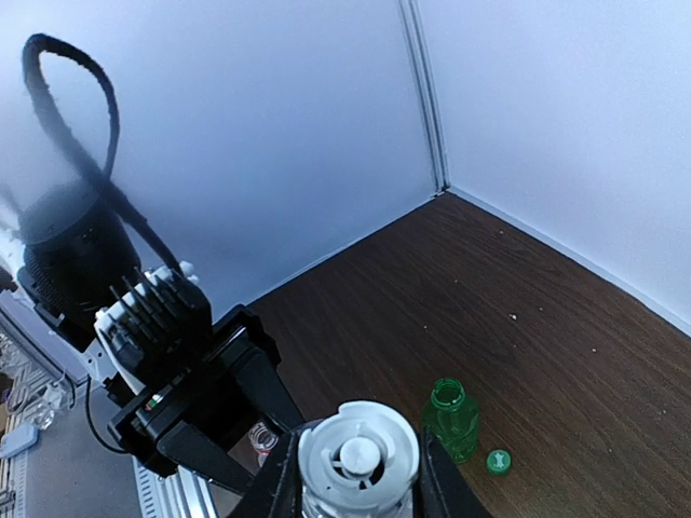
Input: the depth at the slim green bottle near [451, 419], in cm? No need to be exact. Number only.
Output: 32
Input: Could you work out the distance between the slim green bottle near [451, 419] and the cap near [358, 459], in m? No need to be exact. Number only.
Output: 0.28
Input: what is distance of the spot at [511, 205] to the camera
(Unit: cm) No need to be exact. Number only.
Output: 71
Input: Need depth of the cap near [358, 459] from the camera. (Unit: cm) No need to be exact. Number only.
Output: 8
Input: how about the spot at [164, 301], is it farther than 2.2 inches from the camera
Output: Yes
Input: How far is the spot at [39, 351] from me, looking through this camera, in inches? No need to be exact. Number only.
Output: 22
